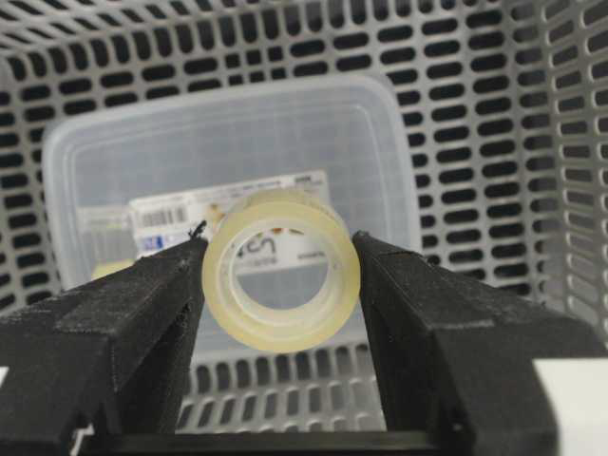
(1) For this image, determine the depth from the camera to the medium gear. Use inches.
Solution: No medium gear in view, so I can't say.
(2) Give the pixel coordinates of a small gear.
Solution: There isn't a small gear in this view.
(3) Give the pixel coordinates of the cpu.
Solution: I don't see any cpu in this image.
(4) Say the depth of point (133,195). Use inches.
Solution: 13.7 in
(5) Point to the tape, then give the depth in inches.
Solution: (281,268), 13.8 in
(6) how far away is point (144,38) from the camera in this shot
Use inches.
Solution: 16.1 in
